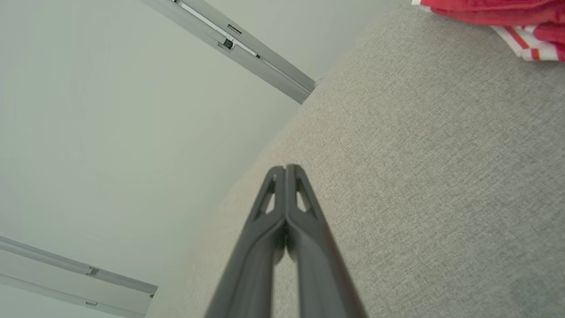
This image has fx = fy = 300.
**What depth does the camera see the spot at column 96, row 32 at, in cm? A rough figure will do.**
About 67 centimetres from the camera.

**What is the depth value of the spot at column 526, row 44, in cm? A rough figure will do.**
Depth: 18 centimetres.

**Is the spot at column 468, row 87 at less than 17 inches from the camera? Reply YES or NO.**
YES

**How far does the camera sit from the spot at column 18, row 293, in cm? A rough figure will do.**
Roughly 94 centimetres from the viewpoint.

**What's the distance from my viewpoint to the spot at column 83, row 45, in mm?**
Depth: 683 millimetres.

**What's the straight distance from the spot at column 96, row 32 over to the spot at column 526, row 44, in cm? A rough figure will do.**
I'd say 79 centimetres.

